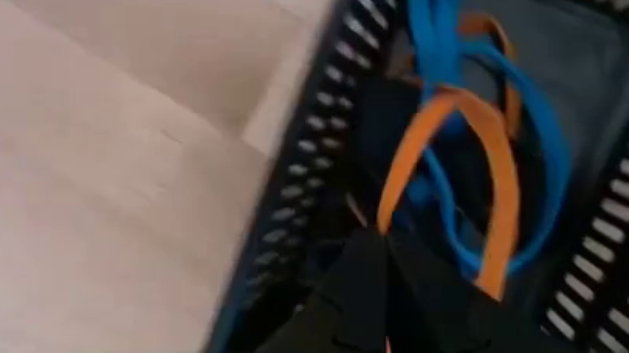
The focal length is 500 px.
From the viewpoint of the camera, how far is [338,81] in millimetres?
135

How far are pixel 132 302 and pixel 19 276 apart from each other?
4.7 cm

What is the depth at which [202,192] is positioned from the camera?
18.7 centimetres

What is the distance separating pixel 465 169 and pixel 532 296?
6.0 cm

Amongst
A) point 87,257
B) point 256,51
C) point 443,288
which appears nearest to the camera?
point 443,288

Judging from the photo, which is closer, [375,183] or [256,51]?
[375,183]

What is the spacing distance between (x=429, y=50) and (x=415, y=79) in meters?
0.010

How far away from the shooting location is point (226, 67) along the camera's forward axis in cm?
17.9

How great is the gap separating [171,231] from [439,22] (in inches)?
4.76

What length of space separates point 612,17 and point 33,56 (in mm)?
201

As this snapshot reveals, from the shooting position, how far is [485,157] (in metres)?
0.146

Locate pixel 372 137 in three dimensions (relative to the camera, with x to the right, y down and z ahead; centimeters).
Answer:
(1.7, -1.2, 14.9)

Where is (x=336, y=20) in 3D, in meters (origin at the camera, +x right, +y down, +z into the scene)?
(0.006, -0.037, 0.120)

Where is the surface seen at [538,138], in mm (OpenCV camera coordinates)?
(75, -13, 163)

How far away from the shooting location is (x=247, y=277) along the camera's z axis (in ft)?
0.433

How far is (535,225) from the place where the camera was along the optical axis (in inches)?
6.47

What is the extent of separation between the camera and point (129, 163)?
0.620 ft

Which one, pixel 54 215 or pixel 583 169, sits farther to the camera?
pixel 54 215

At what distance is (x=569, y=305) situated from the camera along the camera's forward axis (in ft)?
0.528

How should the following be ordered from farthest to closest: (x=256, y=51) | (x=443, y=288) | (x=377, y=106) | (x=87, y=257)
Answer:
(x=87, y=257) → (x=256, y=51) → (x=377, y=106) → (x=443, y=288)

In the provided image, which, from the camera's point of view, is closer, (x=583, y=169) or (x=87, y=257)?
(x=583, y=169)

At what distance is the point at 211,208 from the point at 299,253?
0.133ft

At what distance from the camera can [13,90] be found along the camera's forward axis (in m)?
0.191
